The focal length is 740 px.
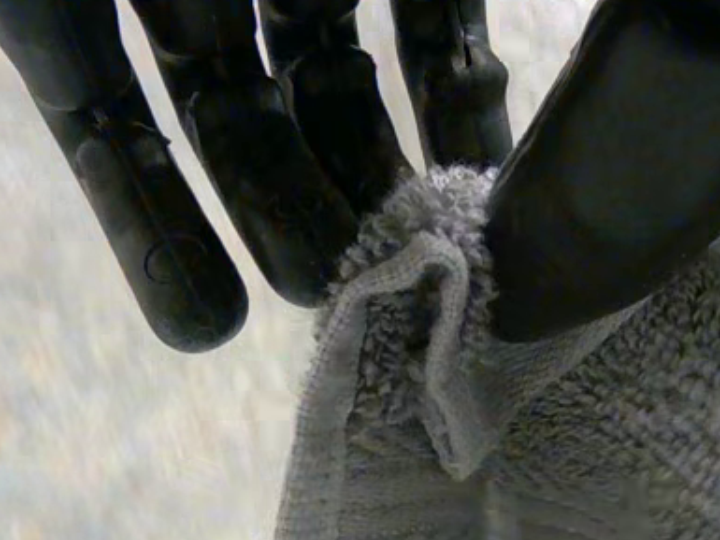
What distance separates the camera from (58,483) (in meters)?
0.568

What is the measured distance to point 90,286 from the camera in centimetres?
58.5

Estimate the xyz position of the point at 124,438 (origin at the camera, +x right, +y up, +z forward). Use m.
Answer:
(-0.187, -0.135, 0.588)

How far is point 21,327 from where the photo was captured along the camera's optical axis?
565 millimetres

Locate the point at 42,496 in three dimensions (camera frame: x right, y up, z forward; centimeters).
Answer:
(-24.3, -17.4, 56.4)

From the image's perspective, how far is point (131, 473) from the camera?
1.932ft

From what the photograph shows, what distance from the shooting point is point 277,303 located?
0.641m

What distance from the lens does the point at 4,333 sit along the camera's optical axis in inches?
22.09

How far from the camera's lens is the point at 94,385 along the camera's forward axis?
1.909 feet

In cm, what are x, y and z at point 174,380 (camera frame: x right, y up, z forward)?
(-15.0, -9.1, 60.5)

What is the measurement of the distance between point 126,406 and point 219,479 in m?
0.099

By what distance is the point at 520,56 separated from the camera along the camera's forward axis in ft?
2.456

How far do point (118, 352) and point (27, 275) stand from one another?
8.7cm

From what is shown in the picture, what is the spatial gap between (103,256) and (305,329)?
17.5 cm

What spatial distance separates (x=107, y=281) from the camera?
0.590 meters

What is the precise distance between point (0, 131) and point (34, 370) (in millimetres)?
179
